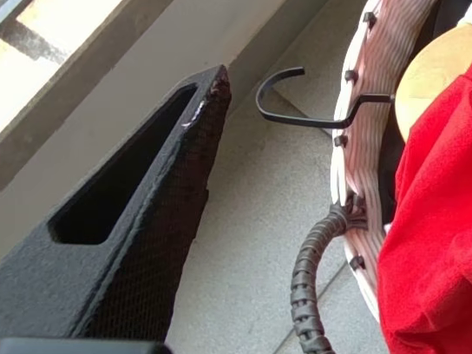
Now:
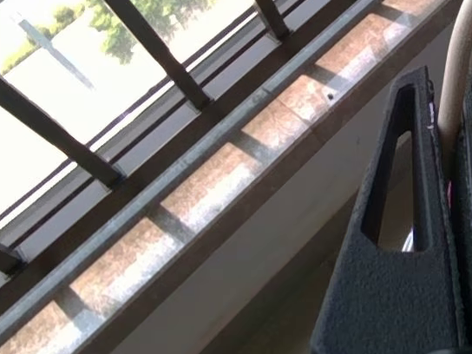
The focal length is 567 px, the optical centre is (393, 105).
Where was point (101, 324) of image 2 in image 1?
out of view
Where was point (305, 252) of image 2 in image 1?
[230, 73]
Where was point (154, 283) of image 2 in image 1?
[25, 121]
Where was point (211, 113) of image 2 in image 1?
out of view
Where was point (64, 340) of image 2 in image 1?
out of view
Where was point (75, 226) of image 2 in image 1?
out of view
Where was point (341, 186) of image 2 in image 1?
out of view
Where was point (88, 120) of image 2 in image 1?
out of view
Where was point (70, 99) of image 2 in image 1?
out of view
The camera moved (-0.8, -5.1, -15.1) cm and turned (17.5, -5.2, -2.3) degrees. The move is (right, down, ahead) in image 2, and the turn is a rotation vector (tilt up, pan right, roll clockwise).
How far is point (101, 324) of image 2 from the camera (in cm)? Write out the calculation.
Match in image 1: out of view, so can't triangulate
Estimated depth ≈ 63.0 cm
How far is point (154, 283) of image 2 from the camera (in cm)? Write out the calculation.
Match in image 1: (25, 121)
Lens distortion: too large to triangulate
Estimated depth ≈ 64.9 cm
